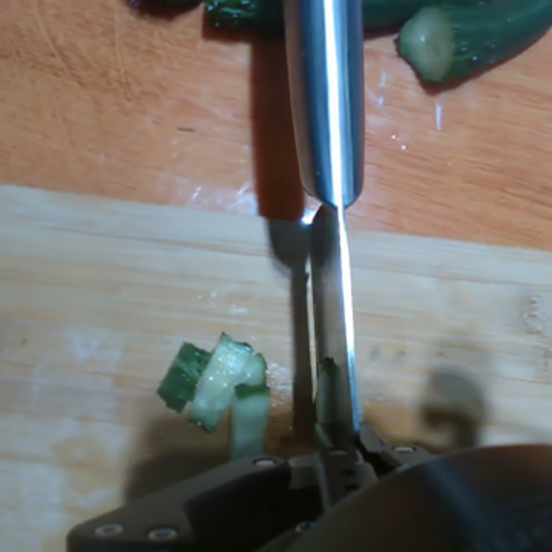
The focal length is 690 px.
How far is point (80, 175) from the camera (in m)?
0.31
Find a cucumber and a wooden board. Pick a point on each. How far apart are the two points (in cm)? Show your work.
Cucumber: pixel (457, 39), depth: about 28.6 cm
Wooden board: pixel (42, 293), depth: about 29.0 cm
Offset in the image plane: about 20.1 cm
Depth offset = 29.0 - 28.6 = 0.4 cm
Total distance = sqrt(offset in the image plane^2 + depth offset^2) = sqrt(20.1^2 + 0.4^2) = 20.1 cm
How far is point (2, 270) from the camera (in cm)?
29.1
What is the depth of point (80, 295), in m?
0.29
